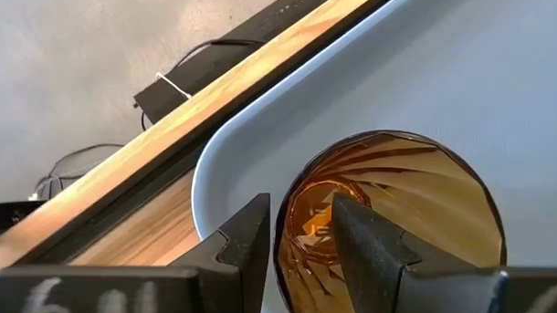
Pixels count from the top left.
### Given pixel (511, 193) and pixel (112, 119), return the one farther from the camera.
Pixel (112, 119) is further away.

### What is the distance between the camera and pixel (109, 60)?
Roughly 1105 millimeters.

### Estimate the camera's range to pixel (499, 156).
235 millimeters from the camera.

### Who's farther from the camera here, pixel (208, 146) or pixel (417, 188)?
It's pixel (208, 146).

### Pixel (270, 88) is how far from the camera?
Pixel (270, 88) sits about 217 millimeters away.

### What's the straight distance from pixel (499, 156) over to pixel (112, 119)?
It's about 1171 millimeters.

